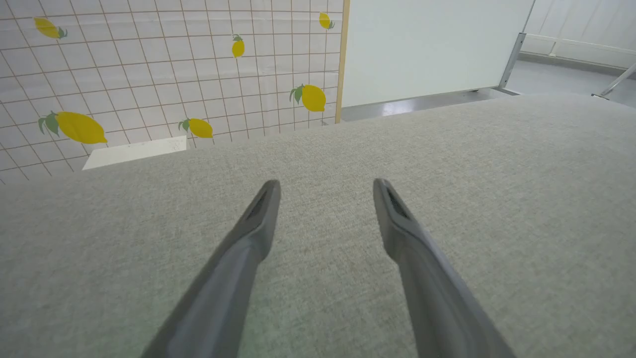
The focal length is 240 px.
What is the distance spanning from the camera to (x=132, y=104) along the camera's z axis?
57.0cm

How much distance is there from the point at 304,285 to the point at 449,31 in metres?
1.309

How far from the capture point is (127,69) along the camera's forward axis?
528 mm

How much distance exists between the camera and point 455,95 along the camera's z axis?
4.369ft

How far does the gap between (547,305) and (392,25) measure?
105.7cm

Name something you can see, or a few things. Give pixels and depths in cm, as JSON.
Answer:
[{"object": "lemon-patterned tiled wall", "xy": [148, 74], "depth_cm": 55.0}, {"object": "white panel", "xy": [427, 44], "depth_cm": 104.4}]

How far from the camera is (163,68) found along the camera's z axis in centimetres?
55.6

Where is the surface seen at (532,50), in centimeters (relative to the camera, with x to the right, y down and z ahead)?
(240.7, -133.5, 258.4)

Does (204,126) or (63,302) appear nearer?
(63,302)

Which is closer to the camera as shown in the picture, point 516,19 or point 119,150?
point 119,150

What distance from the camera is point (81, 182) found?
6.63 inches

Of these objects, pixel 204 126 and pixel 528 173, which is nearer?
pixel 528 173

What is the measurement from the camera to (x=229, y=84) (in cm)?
63.7

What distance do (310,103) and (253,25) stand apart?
0.266 metres

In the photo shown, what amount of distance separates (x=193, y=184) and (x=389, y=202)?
134mm

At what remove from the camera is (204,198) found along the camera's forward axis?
0.151 meters

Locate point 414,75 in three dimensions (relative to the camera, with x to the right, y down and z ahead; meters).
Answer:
(0.447, -0.438, 1.109)

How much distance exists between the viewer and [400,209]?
0.090m
